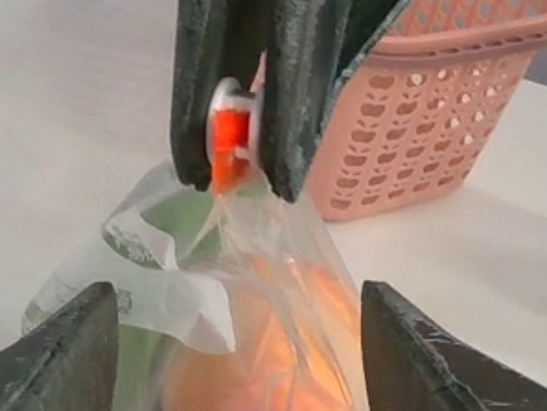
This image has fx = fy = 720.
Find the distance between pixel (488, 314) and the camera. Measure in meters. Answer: Pixel (488, 314) sits about 0.496 m away.
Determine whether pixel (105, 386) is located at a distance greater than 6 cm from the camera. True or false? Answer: true
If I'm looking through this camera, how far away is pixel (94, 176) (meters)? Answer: Looks like 0.547 m.
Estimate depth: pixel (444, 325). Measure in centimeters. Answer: 48.4 cm or so.
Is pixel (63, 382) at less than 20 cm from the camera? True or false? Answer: true
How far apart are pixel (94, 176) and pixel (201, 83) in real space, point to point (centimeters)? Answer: approx 45.0 cm
